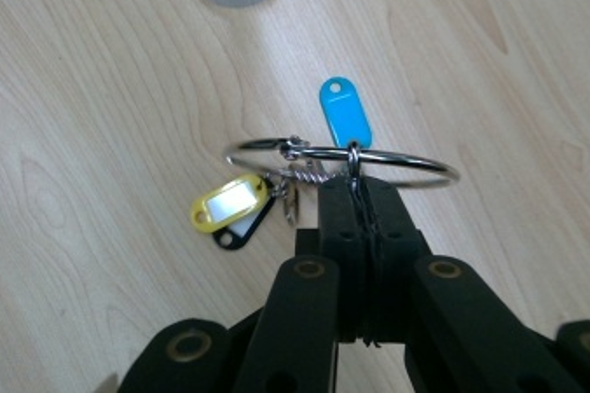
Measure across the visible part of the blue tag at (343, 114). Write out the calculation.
Physical span ≈ 2.1 cm
Edges: (327, 120), (362, 108)
Span in pixels = √((362 - 327)² + (120 - 108)²) = 37 px
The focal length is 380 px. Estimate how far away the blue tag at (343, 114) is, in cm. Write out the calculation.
Depth = focal length · physical span / span in pixels = 380 · 2.1 / 37 = 21.6 cm
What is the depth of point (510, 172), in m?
0.225
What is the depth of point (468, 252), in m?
0.222
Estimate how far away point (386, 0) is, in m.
0.226
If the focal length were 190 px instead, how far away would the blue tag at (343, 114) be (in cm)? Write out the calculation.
Depth = focal length · physical span / span in pixels = 190 · 2.1 / 37 = 10.8 cm
